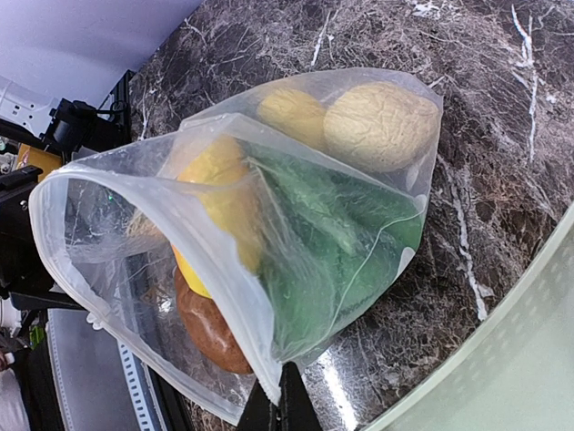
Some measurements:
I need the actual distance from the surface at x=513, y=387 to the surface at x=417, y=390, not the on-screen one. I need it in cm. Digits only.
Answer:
7.5
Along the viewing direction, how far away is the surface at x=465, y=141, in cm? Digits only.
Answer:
21.9
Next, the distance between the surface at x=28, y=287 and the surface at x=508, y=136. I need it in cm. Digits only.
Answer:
39.3
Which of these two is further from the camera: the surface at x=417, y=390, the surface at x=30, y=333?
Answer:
surface at x=30, y=333
